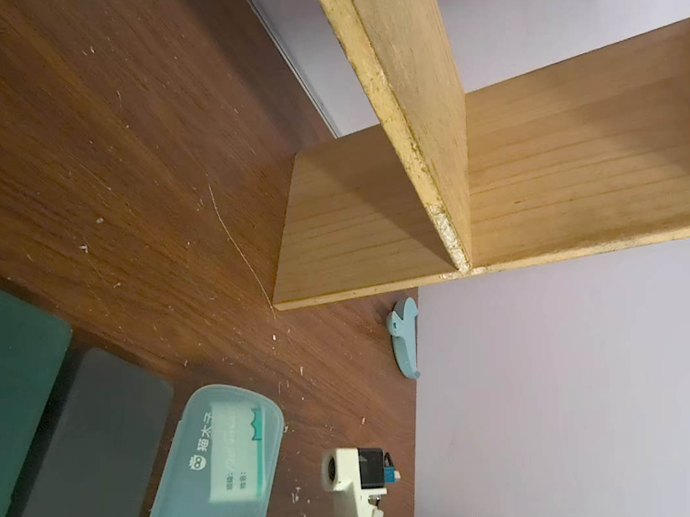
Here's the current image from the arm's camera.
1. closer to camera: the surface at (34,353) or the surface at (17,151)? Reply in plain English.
Between the surface at (34,353) and the surface at (17,151), the lens is nearest to the surface at (34,353).
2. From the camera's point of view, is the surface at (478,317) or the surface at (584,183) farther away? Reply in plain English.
Of the pair the surface at (584,183) and the surface at (478,317), the one farther out is the surface at (478,317).
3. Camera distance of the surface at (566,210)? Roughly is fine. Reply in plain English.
Seen from the camera, the surface at (566,210) lies at a depth of 359 mm.
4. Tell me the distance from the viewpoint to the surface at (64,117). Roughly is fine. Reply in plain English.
The z-distance from the camera to the surface at (64,117) is 321 mm.
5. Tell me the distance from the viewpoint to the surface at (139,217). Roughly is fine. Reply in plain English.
Measured from the camera, the surface at (139,217) is 355 mm away.
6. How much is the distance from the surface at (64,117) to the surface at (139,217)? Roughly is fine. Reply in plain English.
Measured point to point, the surface at (64,117) and the surface at (139,217) are 74 mm apart.
